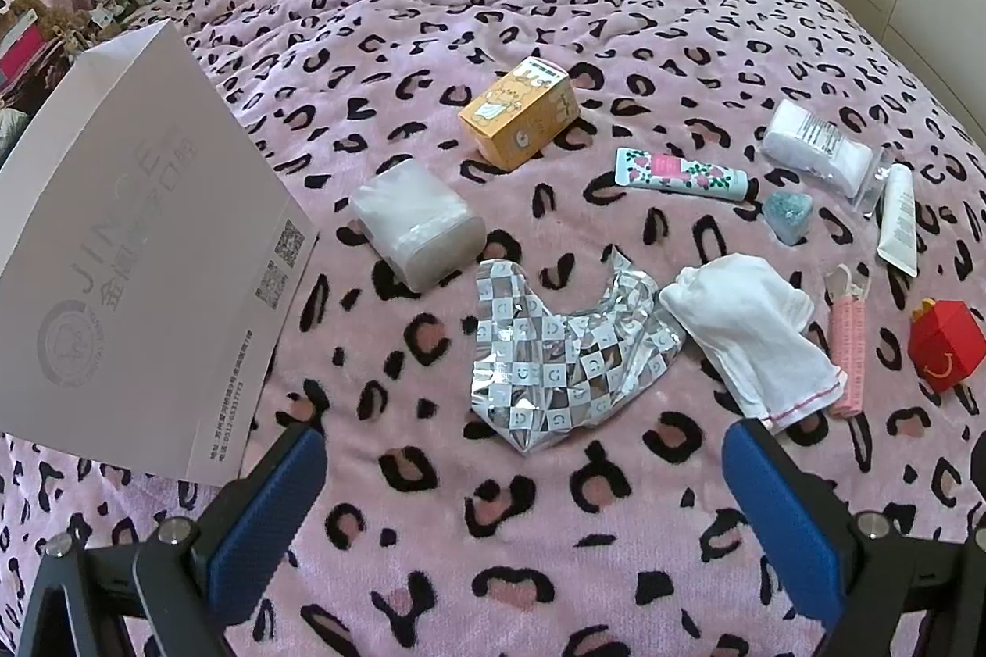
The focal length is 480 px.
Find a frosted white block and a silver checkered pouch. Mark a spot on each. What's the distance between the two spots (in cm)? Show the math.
Frosted white block: pixel (419, 223), depth ~ 28.9 cm
Silver checkered pouch: pixel (564, 346), depth ~ 25.3 cm
Offset in the image plane ~ 11.1 cm
Depth offset = 28.9 - 25.3 = 3.6 cm
Distance = sqrt(offset in the image plane**2 + depth offset**2) = sqrt(11.1**2 + 3.6**2) = 11.7 cm
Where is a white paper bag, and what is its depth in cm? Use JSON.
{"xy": [126, 264], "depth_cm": 16.3}
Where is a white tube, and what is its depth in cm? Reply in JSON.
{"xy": [898, 221], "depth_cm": 30.4}
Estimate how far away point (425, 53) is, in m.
0.45
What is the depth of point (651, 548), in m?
0.23
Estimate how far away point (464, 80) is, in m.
0.42
